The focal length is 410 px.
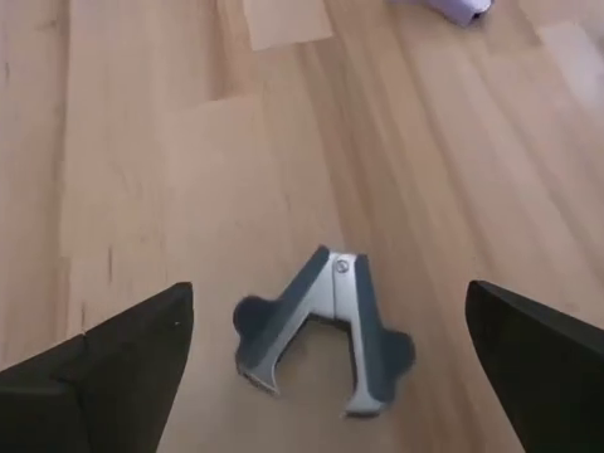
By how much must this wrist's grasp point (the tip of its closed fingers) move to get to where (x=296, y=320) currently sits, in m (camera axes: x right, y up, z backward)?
(-0.010, -0.010, -0.020)

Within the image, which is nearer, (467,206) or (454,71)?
(467,206)

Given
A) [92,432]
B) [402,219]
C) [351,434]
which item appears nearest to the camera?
[92,432]

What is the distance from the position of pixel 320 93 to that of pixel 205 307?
0.11m

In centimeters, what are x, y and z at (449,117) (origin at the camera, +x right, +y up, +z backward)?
(6.6, 4.8, -18.2)

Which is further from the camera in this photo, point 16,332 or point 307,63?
point 307,63

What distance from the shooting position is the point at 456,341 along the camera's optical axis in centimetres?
14.2

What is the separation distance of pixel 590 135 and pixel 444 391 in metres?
0.13

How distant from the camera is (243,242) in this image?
0.16m

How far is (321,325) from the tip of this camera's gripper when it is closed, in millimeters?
40

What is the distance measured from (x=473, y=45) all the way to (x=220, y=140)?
0.430ft

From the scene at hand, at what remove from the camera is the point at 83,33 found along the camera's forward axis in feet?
0.70

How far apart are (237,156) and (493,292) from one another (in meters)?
0.12

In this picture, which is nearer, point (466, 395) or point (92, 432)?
point (92, 432)

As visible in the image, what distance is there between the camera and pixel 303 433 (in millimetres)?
132

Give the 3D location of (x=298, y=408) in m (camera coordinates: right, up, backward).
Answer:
(-0.001, -0.060, -0.135)

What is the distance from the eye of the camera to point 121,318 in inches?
3.15

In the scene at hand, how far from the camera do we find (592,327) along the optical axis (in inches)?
3.08

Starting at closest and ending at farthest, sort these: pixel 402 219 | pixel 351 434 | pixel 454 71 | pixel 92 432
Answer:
pixel 92 432, pixel 351 434, pixel 402 219, pixel 454 71

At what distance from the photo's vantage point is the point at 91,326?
14.9 centimetres

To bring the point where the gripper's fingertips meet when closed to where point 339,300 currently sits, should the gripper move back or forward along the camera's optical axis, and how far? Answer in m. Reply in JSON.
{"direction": "forward", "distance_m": 0.024}

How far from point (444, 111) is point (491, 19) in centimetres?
6.6

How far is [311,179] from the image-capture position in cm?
17.1

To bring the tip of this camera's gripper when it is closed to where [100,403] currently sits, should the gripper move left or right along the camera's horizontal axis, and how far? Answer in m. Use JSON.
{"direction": "left", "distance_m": 0.040}

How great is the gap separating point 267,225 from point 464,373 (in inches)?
3.49

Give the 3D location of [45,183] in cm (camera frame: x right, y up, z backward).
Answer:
(-11.2, 1.9, -17.6)

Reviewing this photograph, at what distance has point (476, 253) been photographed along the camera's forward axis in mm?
155
